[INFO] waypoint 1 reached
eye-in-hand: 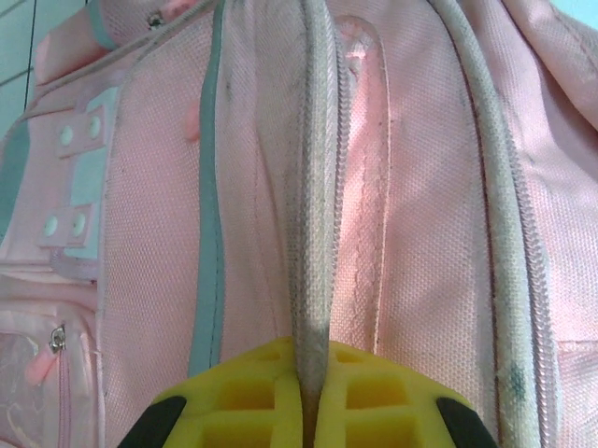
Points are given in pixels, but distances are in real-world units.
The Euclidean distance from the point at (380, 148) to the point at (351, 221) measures 1.2 inches.
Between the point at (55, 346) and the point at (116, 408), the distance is 2.8 inches.
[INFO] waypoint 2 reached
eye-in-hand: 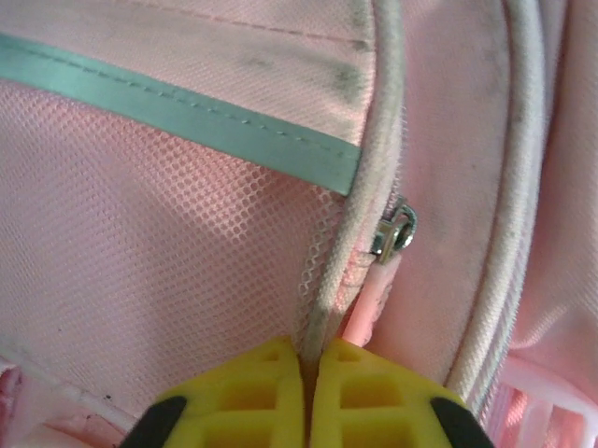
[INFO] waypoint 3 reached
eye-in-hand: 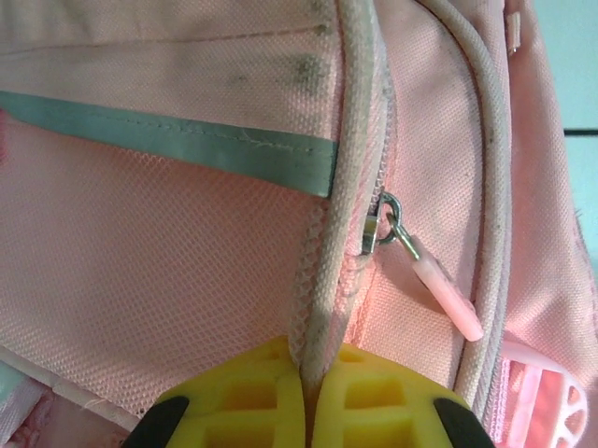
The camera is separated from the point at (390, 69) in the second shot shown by 3.0 inches.
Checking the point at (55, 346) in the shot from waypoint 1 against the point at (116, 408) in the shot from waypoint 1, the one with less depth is the point at (116, 408) in the shot from waypoint 1.
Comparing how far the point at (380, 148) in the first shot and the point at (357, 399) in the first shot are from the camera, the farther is the point at (380, 148) in the first shot.
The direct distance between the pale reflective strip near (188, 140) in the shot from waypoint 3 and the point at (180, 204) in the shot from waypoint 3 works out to 0.7 inches.
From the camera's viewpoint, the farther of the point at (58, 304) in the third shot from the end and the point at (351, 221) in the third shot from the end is the point at (58, 304) in the third shot from the end.
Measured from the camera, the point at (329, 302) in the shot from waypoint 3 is 3.0 inches away.
